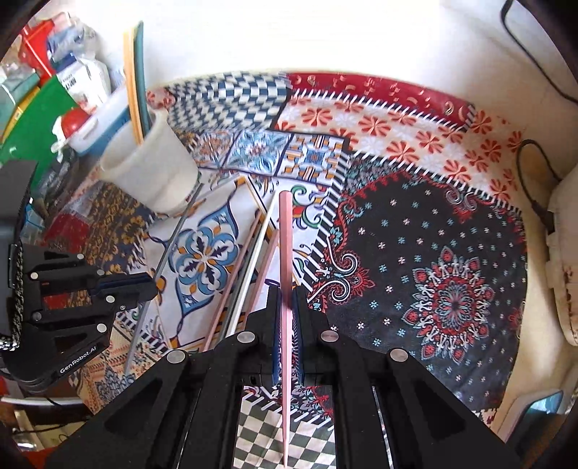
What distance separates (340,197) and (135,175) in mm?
197

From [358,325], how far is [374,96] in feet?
0.88

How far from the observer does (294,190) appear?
0.710ft

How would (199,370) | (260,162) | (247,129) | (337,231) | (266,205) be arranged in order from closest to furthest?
(199,370), (337,231), (266,205), (260,162), (247,129)

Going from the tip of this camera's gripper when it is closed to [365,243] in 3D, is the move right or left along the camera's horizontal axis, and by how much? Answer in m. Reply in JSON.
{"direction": "right", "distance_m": 0.072}

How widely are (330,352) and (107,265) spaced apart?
30.3 cm

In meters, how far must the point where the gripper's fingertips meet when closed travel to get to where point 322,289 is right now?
0.06

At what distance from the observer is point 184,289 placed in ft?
0.66

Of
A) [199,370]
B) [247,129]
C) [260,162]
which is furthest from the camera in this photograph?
[247,129]

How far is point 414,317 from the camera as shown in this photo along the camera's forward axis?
0.15 metres

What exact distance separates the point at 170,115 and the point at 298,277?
0.36m

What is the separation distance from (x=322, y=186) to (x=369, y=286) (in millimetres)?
105

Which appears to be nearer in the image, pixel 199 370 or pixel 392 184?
pixel 199 370

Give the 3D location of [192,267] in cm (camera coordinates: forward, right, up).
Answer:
(20.8, -8.9, -3.0)

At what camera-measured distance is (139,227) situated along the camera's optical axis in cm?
24.1

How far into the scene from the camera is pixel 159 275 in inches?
8.28

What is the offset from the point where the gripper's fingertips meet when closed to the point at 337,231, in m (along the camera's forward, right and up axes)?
(0.065, 0.048, 0.042)

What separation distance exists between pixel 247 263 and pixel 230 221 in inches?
1.95

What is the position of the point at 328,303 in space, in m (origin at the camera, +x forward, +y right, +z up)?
(0.174, 0.037, -0.054)

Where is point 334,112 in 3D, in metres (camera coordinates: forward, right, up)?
(0.248, 0.067, 0.162)

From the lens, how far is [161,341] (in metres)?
0.19

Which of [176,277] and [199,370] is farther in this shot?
[176,277]

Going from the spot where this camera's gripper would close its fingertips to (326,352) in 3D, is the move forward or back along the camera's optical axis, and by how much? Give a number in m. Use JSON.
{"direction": "back", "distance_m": 0.060}

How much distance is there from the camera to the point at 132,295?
14.1 centimetres

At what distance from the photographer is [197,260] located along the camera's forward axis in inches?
8.26

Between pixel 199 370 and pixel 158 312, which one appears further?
pixel 158 312

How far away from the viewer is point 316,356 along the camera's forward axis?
0.223 feet
